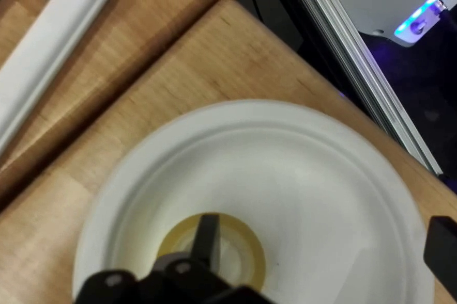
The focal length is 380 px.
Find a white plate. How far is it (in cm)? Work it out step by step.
Location: (325, 227)
Endpoints: (98, 194), (422, 222)
Size in the image = √((422 − 98)² + (222 − 194)²) = 325 px
Real size ≈ 14.4 cm
Distance from the camera = focal length × real size / size in the image = 380 × 14.4 / 325 = 16.8 cm
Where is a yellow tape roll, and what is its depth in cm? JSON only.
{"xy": [255, 258], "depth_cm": 17.2}
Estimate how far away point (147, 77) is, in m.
0.188
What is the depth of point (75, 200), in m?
0.173
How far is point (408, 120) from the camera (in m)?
0.422
